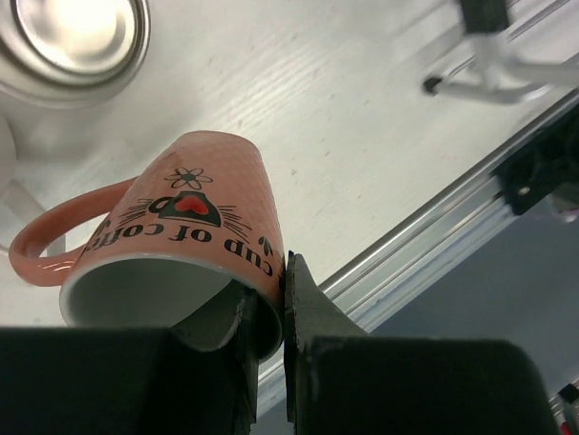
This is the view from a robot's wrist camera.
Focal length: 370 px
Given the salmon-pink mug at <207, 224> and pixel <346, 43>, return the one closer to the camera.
salmon-pink mug at <207, 224>
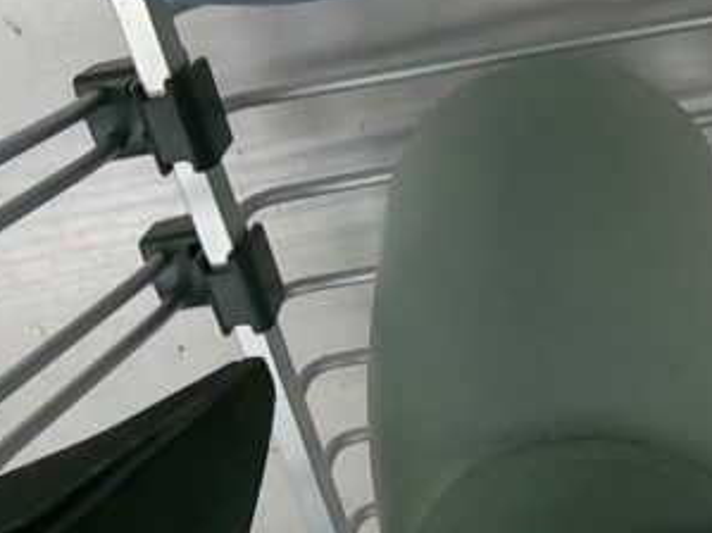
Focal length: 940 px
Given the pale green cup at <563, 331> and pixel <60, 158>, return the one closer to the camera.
pale green cup at <563, 331>
